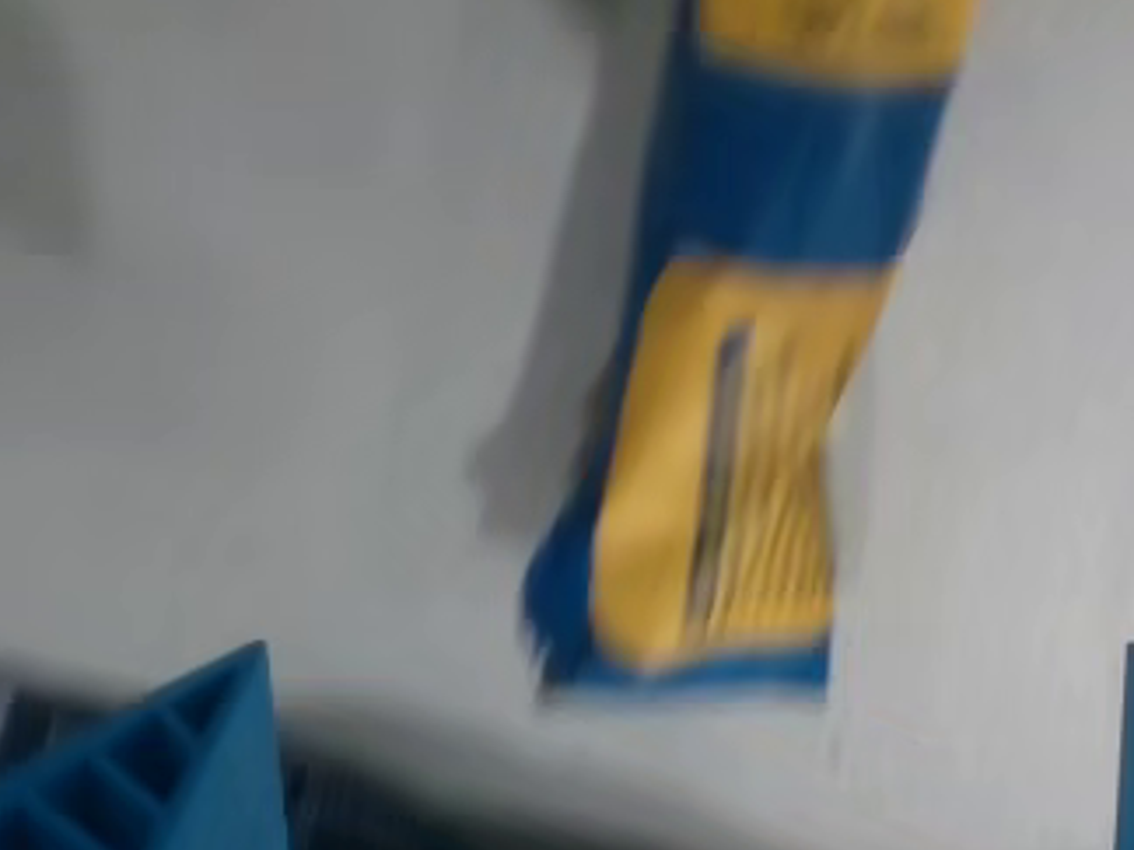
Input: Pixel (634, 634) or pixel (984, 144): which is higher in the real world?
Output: Pixel (634, 634)
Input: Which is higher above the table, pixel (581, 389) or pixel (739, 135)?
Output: Pixel (739, 135)
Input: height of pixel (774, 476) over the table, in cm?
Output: 3.2 cm
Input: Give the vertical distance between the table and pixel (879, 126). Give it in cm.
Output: 3.5 cm
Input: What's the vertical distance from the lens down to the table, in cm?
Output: 26.8 cm
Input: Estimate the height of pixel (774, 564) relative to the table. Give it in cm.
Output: 2.9 cm
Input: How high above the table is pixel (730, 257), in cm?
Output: 3.4 cm
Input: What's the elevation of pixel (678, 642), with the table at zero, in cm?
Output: 3.0 cm
